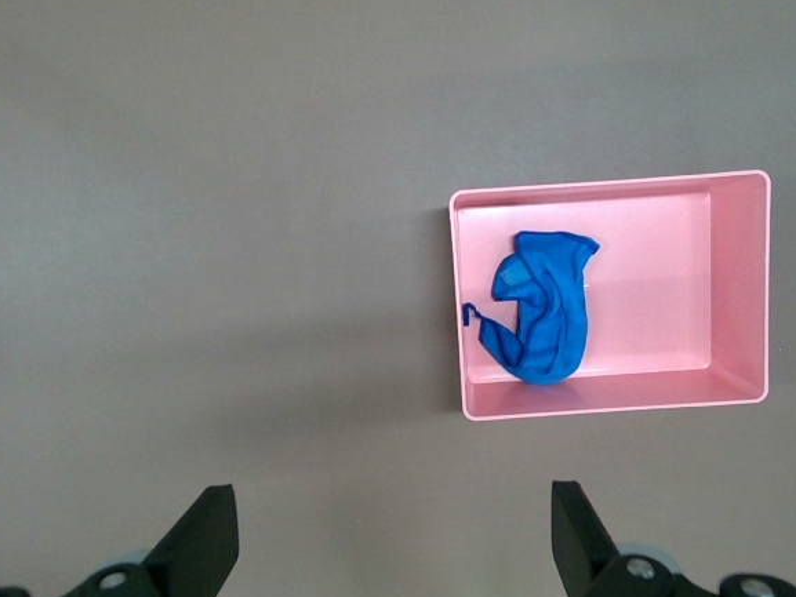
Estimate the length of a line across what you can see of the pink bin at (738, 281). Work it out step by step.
True size ≈ 33.1 cm
Edges: (457, 306), (767, 286)
Apparent size = √((767 − 457)² + (306 − 286)²) = 311 px
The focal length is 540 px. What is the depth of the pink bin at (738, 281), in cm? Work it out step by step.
Depth = focal length × true size ÷ apparent size = 540 × 33.1 ÷ 311 = 57.5 cm
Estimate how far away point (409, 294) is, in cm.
64.8
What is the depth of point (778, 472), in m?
0.67
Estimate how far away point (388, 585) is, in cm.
70.3
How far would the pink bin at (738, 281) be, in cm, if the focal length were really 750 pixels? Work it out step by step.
Depth = focal length × true size ÷ apparent size = 750 × 33.1 ÷ 311 = 79.8 cm
